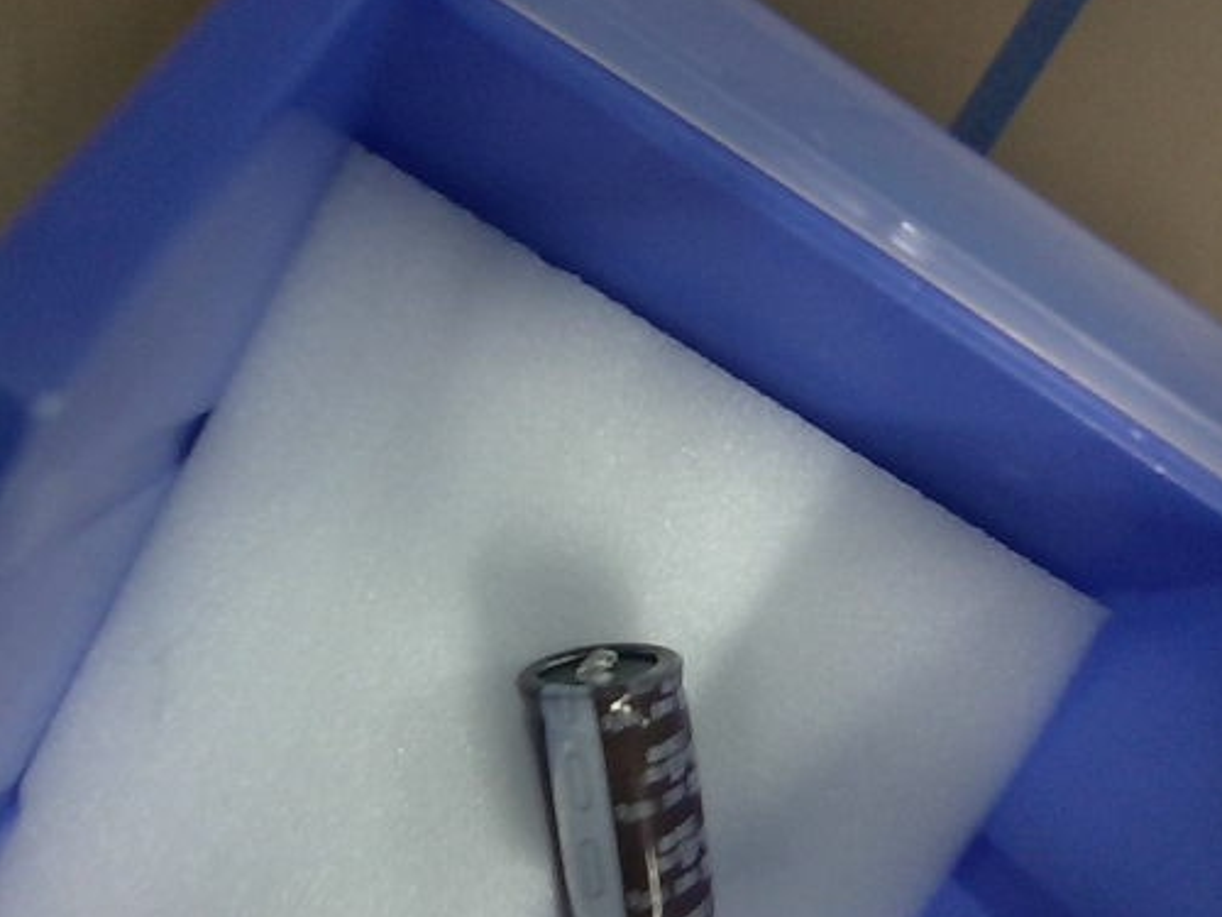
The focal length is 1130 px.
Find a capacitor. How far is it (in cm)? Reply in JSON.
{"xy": [607, 705], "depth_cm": 21.0}
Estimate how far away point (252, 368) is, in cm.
21.4
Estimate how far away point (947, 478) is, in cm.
22.1
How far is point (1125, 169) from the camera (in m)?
0.229
